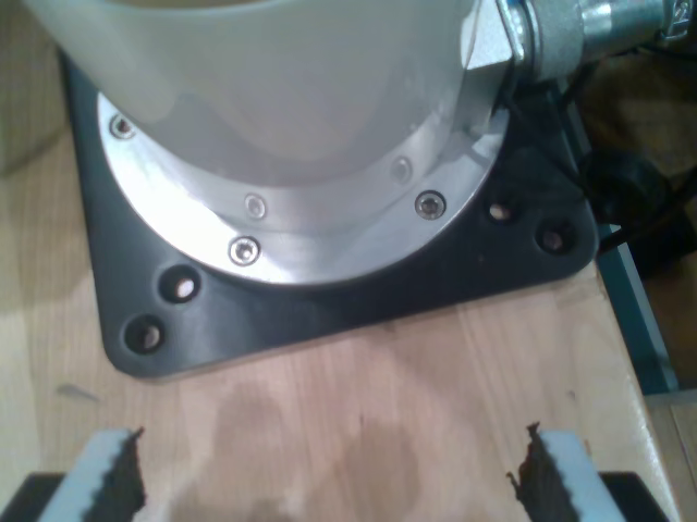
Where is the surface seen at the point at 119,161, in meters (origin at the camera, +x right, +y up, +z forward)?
(-0.068, 0.031, 0.196)

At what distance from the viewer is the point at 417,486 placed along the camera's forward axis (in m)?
0.19

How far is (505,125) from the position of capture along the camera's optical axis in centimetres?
17.1

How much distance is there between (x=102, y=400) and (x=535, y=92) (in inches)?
5.77

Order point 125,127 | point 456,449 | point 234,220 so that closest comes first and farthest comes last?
point 125,127
point 234,220
point 456,449

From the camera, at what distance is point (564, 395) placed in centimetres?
18.8

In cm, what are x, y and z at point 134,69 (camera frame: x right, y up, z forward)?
(-2.8, 2.6, 8.9)

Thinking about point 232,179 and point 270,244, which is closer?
point 232,179

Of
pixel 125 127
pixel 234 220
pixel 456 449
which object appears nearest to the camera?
pixel 125 127

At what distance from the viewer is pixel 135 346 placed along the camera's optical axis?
0.638 ft

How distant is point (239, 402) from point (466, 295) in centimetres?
7.3

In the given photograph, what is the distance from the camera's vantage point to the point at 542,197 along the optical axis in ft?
0.65

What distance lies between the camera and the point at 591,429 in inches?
7.33

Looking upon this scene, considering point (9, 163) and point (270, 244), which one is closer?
point (270, 244)

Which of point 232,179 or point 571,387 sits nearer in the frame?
point 232,179

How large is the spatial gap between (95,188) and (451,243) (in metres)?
0.11

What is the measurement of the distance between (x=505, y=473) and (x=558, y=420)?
21mm

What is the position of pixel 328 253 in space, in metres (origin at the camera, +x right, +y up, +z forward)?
(-0.006, 0.003, 0.173)

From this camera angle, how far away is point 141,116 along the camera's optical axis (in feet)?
0.35

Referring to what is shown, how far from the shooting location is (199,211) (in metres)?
0.16

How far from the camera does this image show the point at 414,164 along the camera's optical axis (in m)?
0.14

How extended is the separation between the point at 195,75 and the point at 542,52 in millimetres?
100

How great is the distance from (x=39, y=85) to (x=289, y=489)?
0.15 m
